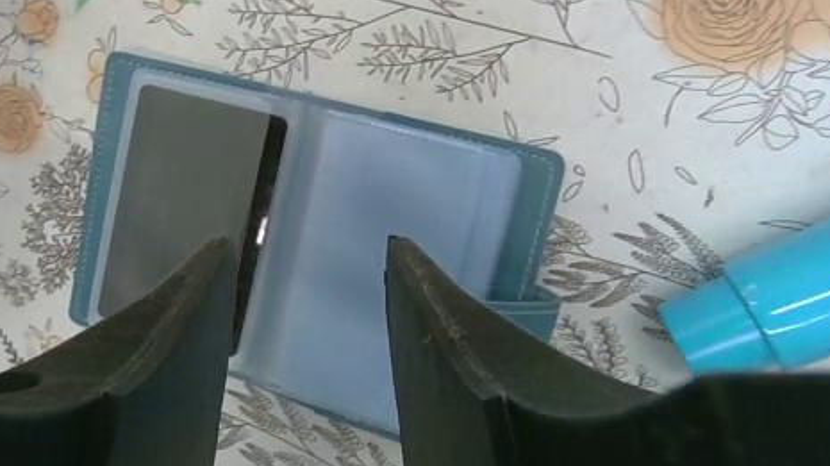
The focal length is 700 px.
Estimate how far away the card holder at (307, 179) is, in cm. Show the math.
True size ≈ 16.4 cm
Edges: (88, 203), (554, 310)
Apparent size = √((554 − 88)² + (310 − 203)²) = 478 px
Distance from the camera = focal length × true size / apparent size = 700 × 16.4 / 478 = 24.0 cm
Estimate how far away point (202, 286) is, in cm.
11.3
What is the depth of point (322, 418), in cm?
24.3
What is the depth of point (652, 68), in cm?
20.9
